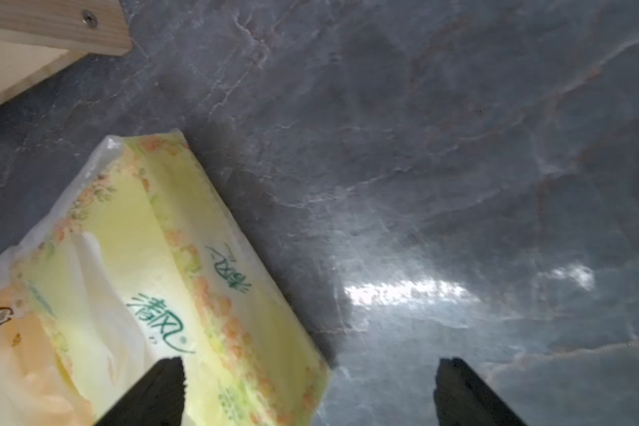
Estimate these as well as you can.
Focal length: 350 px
fingertip-to-yellow-green box at [157, 300] lateral offset	5.7 centimeters to the left
fingers to the yellow-green box at [157, 300] forward along the tool axis	3.7 centimeters
